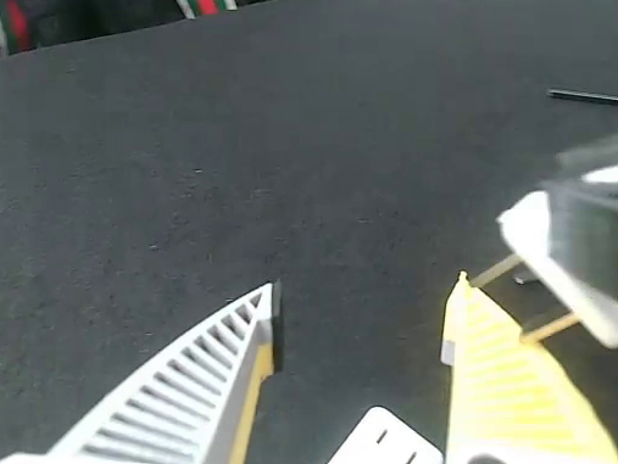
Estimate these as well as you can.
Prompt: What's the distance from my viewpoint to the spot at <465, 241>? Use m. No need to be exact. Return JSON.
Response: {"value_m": 0.32}

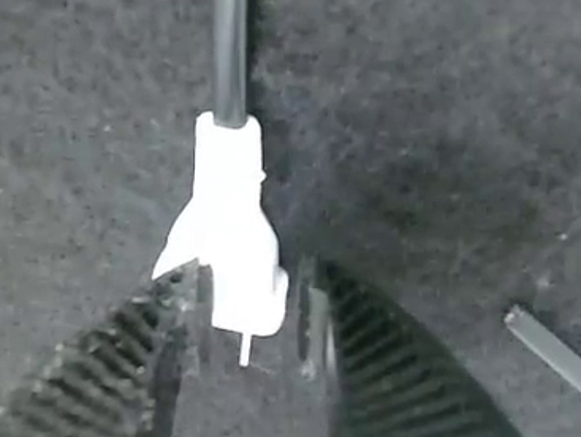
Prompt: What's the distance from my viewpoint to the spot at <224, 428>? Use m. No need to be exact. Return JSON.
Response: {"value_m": 0.16}

